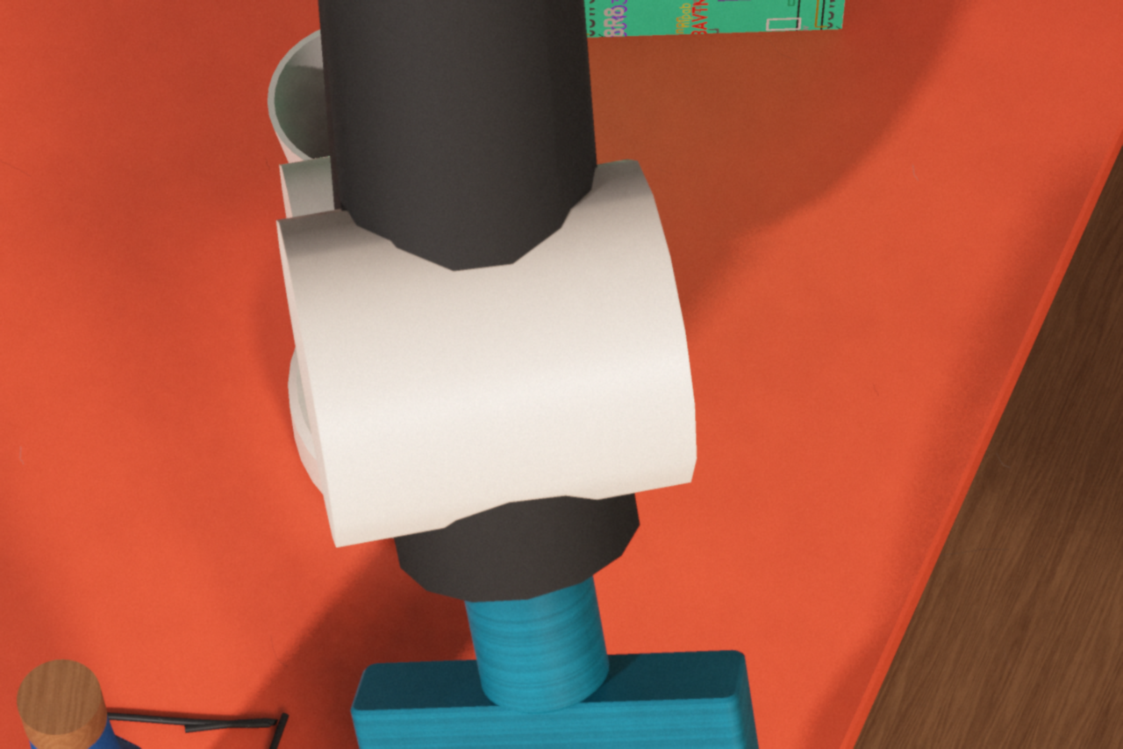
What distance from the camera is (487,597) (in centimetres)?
104.3

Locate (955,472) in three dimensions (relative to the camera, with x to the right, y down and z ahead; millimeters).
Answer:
(178, 44, 1464)

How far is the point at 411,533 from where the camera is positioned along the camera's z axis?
1.04m

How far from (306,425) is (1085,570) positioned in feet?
2.88

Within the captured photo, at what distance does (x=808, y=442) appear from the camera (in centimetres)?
147.3

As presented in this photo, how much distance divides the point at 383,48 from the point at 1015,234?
0.61 meters

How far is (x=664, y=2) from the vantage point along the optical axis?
1576mm

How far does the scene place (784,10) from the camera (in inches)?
62.41

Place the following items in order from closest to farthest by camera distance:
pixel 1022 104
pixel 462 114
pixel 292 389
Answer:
pixel 462 114
pixel 292 389
pixel 1022 104

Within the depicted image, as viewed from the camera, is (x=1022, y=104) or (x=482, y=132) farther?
(x=1022, y=104)

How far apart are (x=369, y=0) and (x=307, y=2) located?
633 mm

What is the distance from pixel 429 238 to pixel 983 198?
0.60 m

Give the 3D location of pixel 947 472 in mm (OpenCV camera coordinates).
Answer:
(175, 44, 1464)

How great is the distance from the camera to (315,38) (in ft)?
4.91

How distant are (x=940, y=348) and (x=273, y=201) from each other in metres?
0.33

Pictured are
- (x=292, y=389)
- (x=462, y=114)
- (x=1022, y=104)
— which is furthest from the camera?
(x=1022, y=104)

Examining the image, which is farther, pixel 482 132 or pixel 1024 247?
pixel 1024 247

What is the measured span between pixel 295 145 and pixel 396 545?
0.48 meters

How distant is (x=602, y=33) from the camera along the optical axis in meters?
1.59

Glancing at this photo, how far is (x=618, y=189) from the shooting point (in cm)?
101.6

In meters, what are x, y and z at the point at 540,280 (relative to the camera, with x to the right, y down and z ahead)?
(-0.006, -0.029, 0.993)

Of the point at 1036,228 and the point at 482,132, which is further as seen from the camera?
the point at 1036,228

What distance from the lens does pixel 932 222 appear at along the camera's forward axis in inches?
60.52
